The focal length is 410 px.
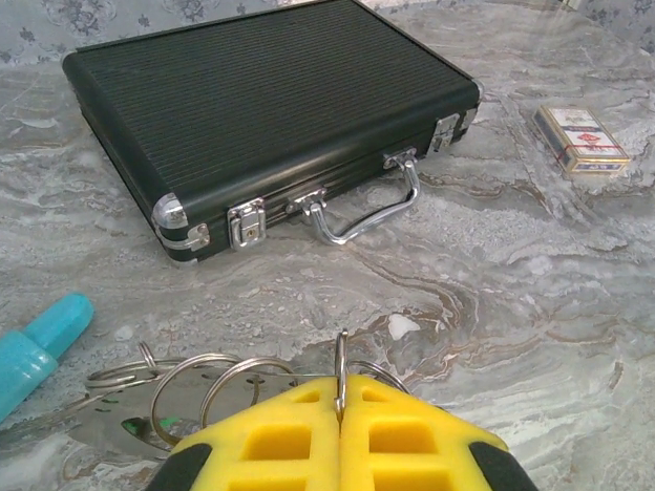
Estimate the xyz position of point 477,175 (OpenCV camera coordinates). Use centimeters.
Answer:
(14.0, -6.5, 38.3)

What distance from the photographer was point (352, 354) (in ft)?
0.87

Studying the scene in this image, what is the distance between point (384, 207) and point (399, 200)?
0.03 meters

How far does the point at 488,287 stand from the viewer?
307mm

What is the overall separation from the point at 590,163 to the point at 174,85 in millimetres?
379

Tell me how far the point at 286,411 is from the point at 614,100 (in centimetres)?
59.1

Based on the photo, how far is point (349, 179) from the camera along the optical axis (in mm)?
328

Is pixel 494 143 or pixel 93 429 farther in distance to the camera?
pixel 494 143

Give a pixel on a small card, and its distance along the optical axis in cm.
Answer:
(584, 141), 40.3 cm

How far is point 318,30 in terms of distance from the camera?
384 millimetres

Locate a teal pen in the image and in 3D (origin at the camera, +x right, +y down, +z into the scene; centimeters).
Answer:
(33, 345), at (-15.8, 5.4, 22.0)

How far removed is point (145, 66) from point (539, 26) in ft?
1.86

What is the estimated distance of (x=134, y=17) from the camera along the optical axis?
1.497 feet

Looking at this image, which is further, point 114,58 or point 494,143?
point 494,143

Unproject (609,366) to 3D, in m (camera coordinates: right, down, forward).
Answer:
(0.193, 0.083, 0.277)

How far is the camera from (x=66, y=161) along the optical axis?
0.34m

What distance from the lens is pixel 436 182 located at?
0.37 m

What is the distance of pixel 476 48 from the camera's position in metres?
0.54

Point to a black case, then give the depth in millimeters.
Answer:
(263, 109), 304 millimeters

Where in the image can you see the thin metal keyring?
[341, 361]

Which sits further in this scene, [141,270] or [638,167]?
[638,167]
